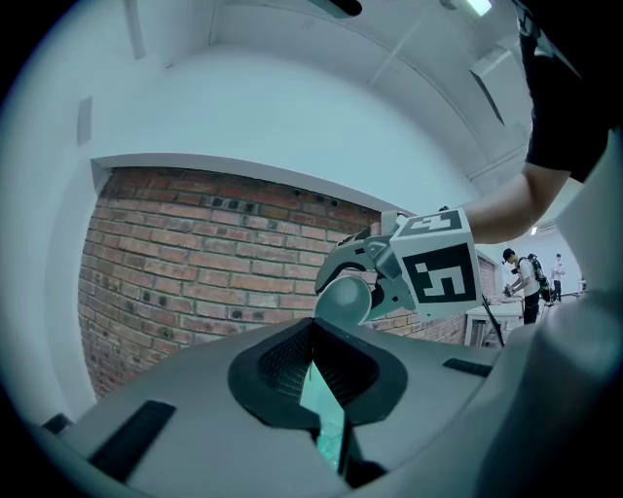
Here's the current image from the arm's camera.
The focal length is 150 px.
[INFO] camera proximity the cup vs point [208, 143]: The cup
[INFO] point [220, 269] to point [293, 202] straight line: 40 centimeters
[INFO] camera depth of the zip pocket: No zip pocket in this image
